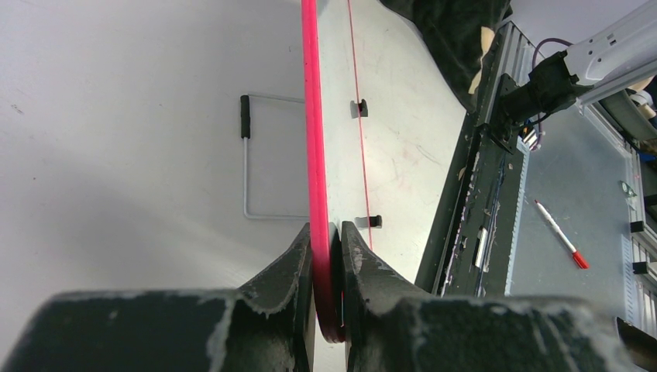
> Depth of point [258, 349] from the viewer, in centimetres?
4.5 cm
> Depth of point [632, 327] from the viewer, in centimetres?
62.5 cm
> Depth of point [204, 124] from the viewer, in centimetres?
36.7 cm
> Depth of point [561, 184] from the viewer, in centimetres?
69.6 cm
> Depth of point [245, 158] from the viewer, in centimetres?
37.6 cm
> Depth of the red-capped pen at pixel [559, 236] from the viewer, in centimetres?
63.4 cm
